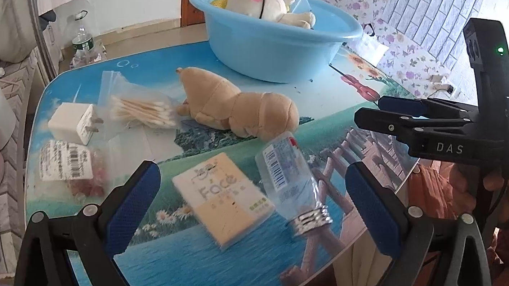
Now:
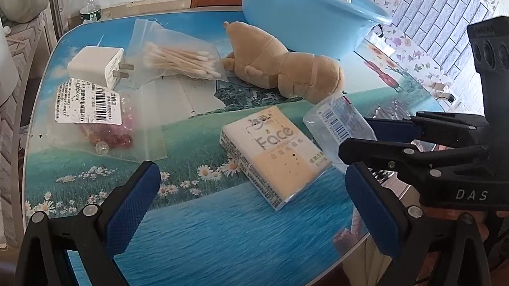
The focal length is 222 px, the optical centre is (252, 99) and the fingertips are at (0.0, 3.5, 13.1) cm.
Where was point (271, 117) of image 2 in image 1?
[216, 166]
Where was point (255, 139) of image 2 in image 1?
[199, 190]
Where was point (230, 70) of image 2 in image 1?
[187, 115]
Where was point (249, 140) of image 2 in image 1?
[193, 191]
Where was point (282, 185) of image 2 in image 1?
[220, 233]
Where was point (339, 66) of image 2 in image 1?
[290, 104]
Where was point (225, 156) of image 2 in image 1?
[180, 201]
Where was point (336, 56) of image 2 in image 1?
[306, 79]
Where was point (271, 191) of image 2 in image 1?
[212, 237]
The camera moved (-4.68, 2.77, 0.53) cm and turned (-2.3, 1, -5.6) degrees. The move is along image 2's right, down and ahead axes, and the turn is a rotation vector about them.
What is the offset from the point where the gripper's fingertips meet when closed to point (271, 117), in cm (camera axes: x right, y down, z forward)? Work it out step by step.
In image 1: (216, 166)
Lens distortion: small
Without the rotation = (216, 166) rotated by (2.3, -1, 5.6) degrees = (207, 153)
Parallax in x = 207 - 271 = -64 px
Pixels from centre = 207 - 252 = -45 px
Depth = (focal length × move right - pixels from centre × move ahead) / parallax = (222 × (-4.68) - (-45) × 0.53) / (-64) = (-1038.96 - (-23.85)) / (-64) = -1015.11 / (-64) = 15.9 cm
Right of the camera = (x - centre x) × depth / focal length = (271 - 252) × 15.9 / 222 = 1.4 cm
Down from the camera = (y - centre y) × depth / focal length = (117 - 99) × 15.9 / 222 = 1.3 cm
Offset = (right, down, depth) - fingertips = (1.4, 1.3, 15.9) - (0.0, 3.5, 13.1) = (1.4, -2.2, 2.8) cm
Is that point where the fingertips would close? no
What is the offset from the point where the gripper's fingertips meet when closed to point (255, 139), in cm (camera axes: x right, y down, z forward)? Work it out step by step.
In image 1: (199, 190)
Lens distortion: too large to triangulate
Estimated depth ≈ 13.7 cm
Right of the camera = (x - centre x) × depth / focal length = (255 - 252) × 13.7 / 222 = 0.2 cm
Down from the camera = (y - centre y) × depth / focal length = (139 - 99) × 13.7 / 222 = 2.5 cm
Offset = (right, down, depth) - fingertips = (0.2, 2.5, 13.7) - (0.0, 3.5, 13.1) = (0.2, -1.0, 0.6) cm
Is that point where the fingertips would close? maybe
